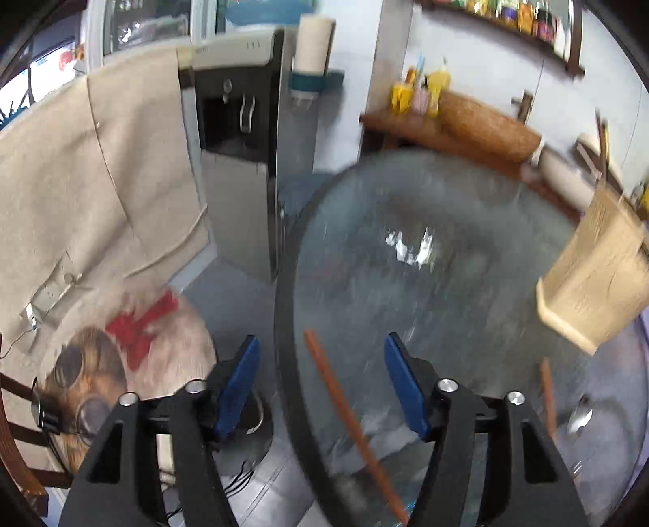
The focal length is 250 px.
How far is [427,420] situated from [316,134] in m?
0.924

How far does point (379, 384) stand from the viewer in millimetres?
152

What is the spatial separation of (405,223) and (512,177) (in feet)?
1.636

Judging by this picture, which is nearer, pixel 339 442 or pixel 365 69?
pixel 339 442

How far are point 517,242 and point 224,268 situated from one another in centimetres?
108.6

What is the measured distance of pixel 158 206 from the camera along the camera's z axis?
691 millimetres

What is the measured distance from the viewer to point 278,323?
175 mm

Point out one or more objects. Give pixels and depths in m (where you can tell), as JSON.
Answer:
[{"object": "dog-print cushion", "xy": [113, 377]}, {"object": "brown wooden stick", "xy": [348, 422], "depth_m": 0.134}, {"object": "metal spoon", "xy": [580, 417]}, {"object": "round glass table", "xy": [426, 243]}, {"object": "basket", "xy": [596, 276]}]

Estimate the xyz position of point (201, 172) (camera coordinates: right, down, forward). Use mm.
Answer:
(-452, -371, 783)

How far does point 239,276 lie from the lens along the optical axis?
3.474 feet

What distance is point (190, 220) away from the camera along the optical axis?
33.84 inches

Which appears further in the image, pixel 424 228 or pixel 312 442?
pixel 424 228

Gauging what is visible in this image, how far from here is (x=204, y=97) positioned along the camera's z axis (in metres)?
0.562

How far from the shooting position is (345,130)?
0.751 metres

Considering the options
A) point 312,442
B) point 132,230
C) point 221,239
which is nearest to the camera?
point 312,442

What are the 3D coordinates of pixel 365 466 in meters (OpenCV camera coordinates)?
(0.025, 0.116, 0.115)

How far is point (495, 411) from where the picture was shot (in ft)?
0.198

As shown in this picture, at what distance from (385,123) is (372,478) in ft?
2.534
